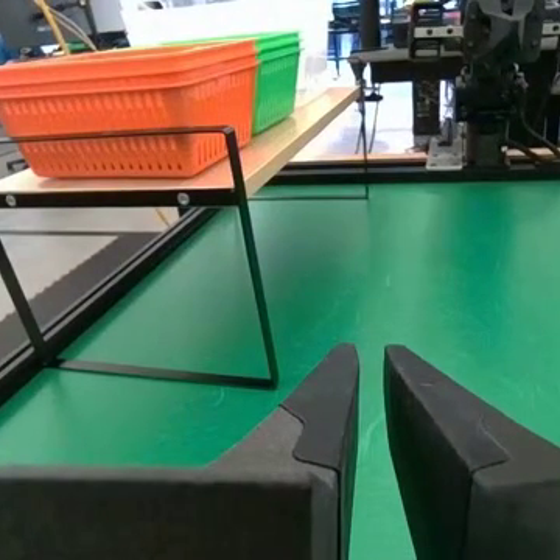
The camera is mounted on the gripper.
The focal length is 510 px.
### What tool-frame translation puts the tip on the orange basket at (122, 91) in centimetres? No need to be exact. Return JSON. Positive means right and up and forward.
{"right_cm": -13, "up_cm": 6, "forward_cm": 23}

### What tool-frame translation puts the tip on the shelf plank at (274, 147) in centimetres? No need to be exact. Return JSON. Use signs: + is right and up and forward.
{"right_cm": -5, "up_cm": 2, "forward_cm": 30}

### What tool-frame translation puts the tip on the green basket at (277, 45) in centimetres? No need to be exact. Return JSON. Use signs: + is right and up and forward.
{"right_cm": -5, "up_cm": 10, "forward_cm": 35}

